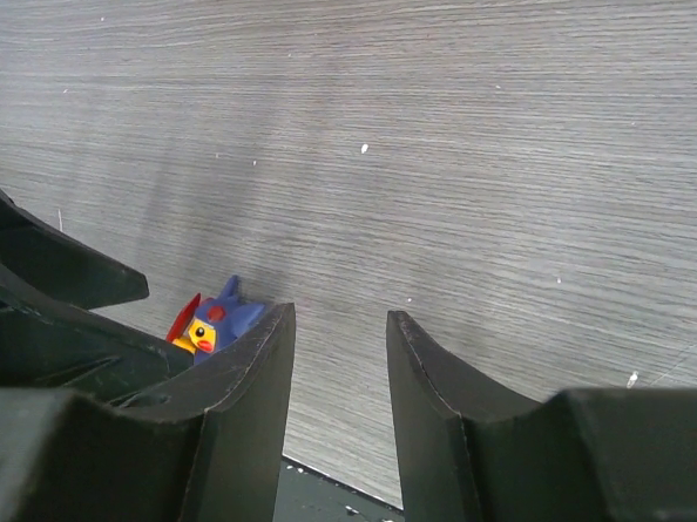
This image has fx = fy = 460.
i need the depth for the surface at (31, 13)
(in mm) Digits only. 462
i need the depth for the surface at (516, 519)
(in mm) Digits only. 48
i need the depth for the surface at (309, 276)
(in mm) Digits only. 280
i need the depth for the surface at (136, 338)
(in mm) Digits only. 191
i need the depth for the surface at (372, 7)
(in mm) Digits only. 294
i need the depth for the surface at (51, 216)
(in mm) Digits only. 394
